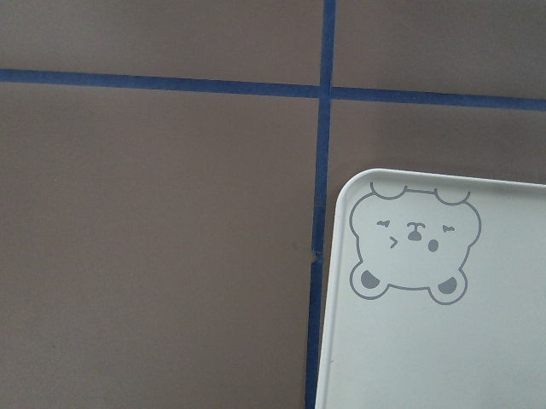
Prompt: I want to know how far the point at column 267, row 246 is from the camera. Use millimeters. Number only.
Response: 332

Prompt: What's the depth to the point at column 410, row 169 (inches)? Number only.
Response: 13.1

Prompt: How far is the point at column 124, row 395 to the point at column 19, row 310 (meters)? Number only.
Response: 0.112

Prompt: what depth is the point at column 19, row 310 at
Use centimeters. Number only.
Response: 32.6

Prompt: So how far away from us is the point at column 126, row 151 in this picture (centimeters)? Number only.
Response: 32.1

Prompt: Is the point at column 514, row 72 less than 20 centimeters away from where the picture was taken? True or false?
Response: false

